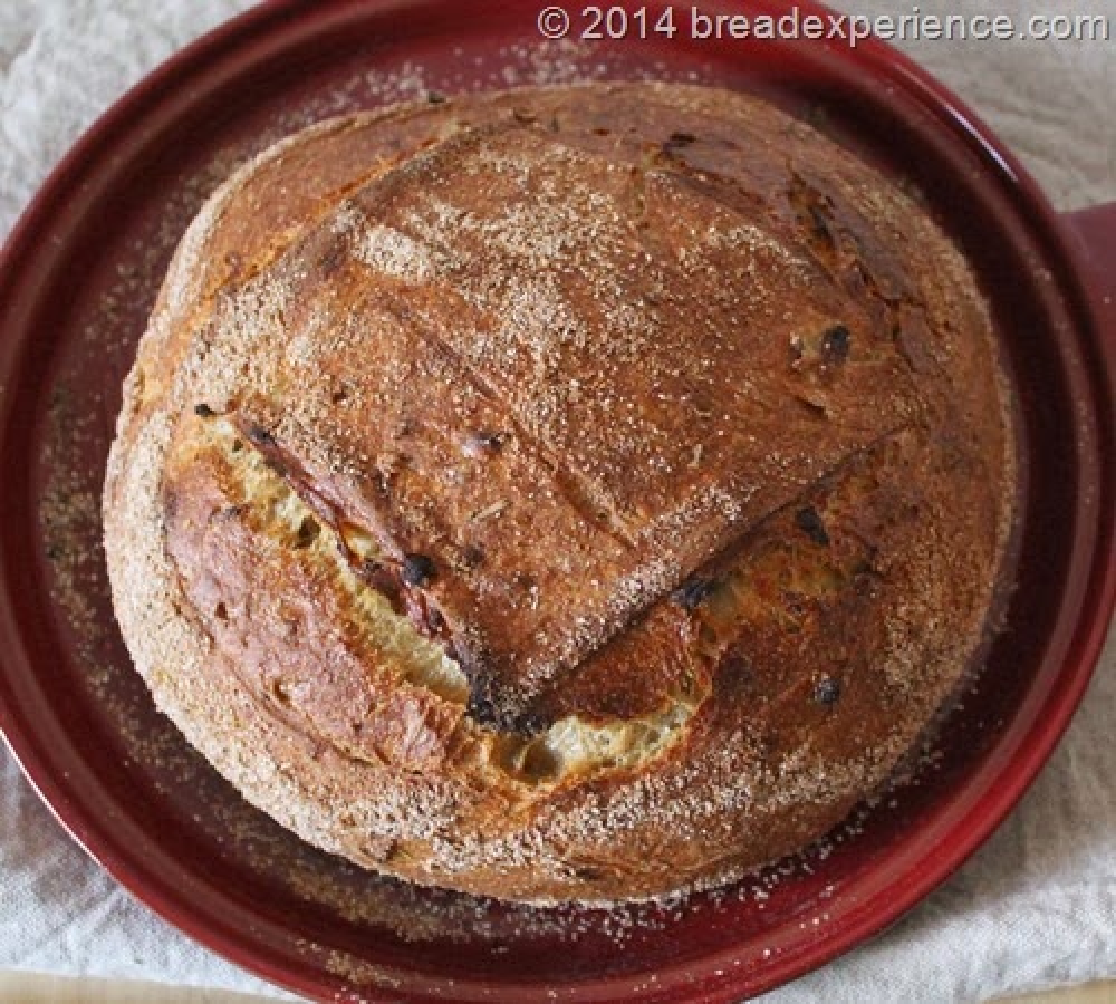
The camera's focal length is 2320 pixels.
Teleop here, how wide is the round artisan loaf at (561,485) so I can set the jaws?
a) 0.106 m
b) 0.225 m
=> b)
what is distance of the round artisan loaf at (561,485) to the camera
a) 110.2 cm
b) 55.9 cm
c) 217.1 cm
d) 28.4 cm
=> b)
